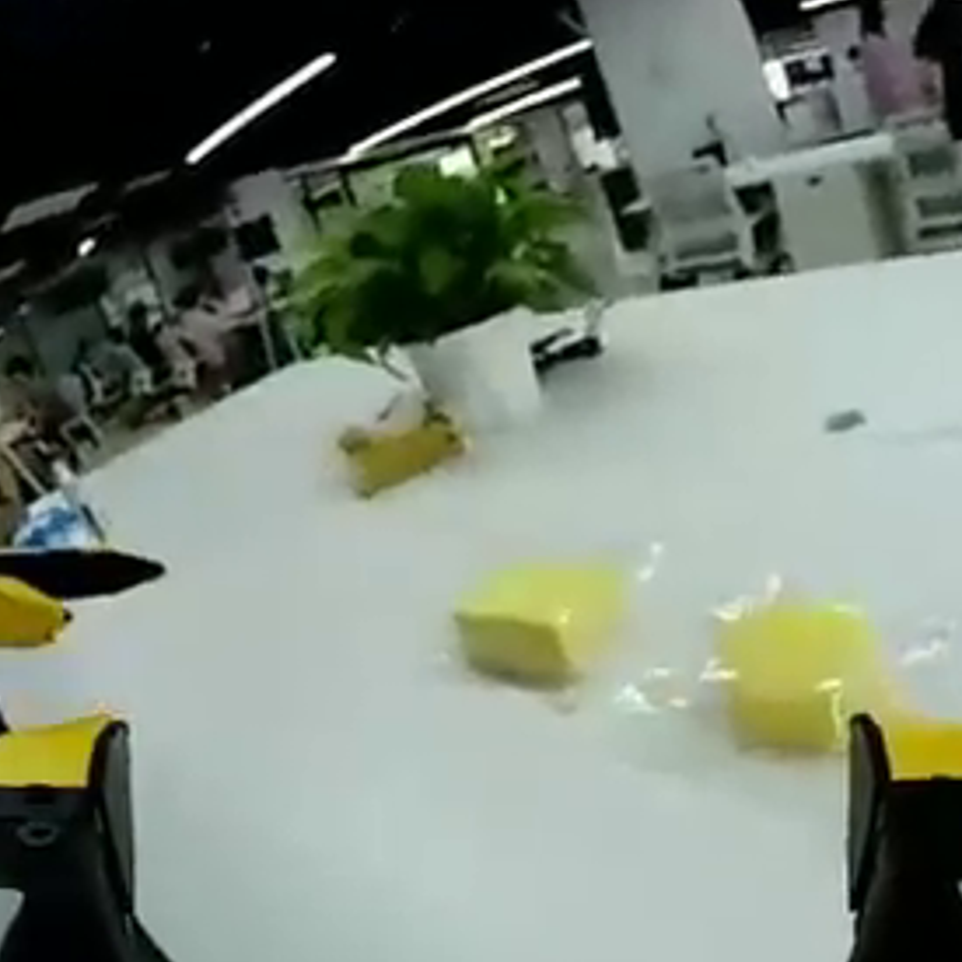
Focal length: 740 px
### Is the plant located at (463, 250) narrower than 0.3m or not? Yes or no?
yes

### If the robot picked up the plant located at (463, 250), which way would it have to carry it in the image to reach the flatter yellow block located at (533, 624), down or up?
down

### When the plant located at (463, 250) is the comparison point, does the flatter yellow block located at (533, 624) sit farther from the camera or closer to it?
closer

